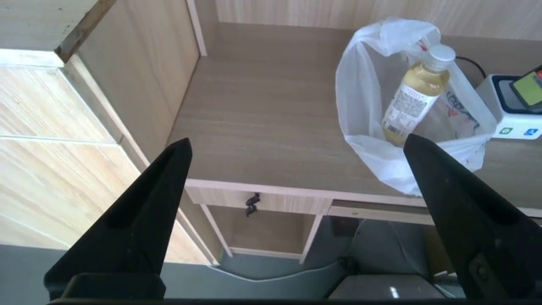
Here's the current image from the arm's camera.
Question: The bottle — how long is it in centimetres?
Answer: 16.9

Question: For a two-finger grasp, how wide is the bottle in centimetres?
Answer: 5.5

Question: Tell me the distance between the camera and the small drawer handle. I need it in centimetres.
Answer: 51.7

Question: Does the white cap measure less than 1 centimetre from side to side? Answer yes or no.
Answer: No.

